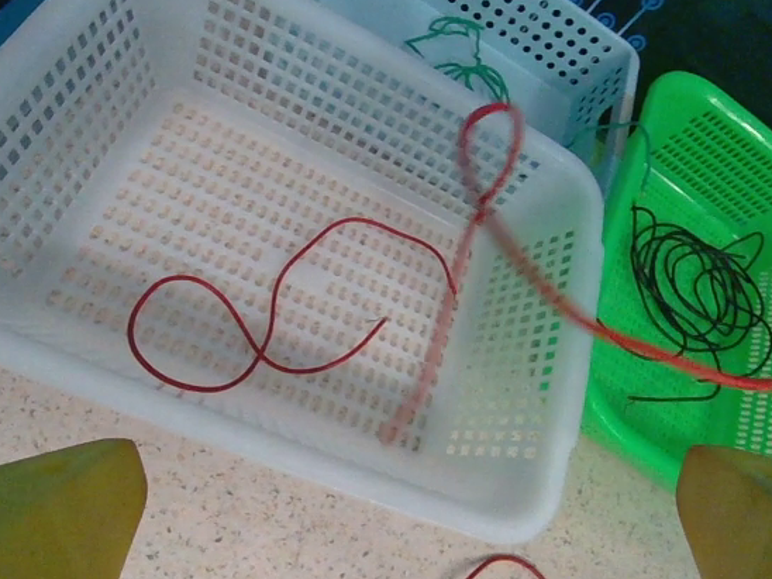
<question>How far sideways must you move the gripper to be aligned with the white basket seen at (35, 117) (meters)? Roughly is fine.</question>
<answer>left: 0.20</answer>
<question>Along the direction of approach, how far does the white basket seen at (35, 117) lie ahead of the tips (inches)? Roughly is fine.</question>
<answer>9</answer>
